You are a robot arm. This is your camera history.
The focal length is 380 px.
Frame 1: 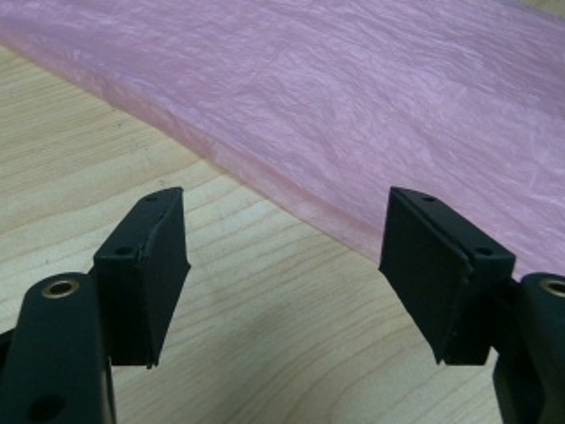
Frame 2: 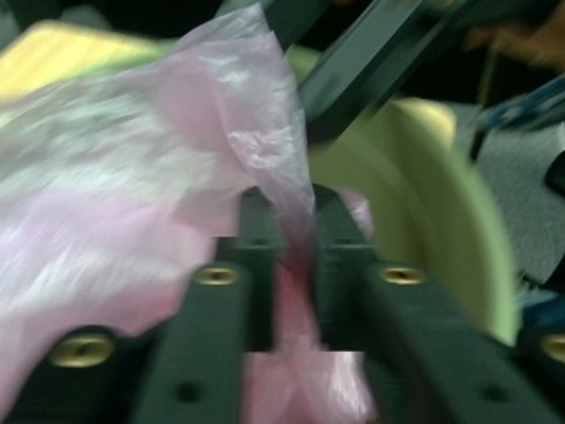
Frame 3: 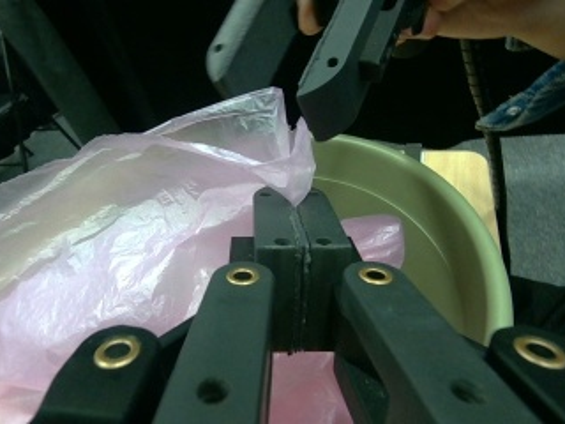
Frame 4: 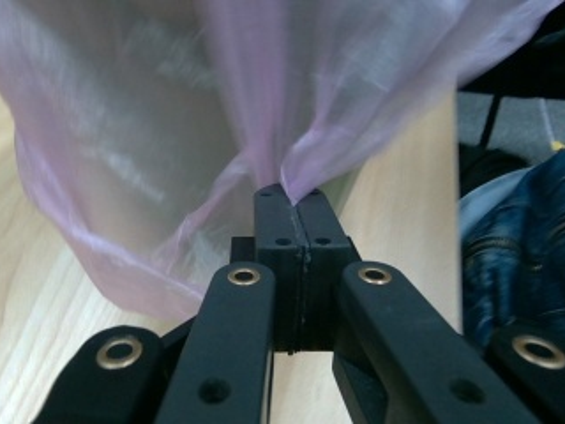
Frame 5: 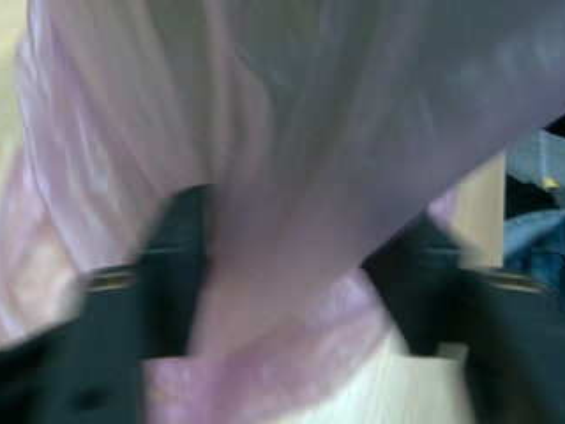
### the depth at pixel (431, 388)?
17.8cm

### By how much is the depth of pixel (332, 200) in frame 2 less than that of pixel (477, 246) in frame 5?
13.8cm

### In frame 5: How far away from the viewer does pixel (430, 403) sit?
17.4cm

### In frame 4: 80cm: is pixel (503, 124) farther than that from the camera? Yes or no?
Yes

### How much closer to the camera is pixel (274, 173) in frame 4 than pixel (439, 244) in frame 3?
4.1cm

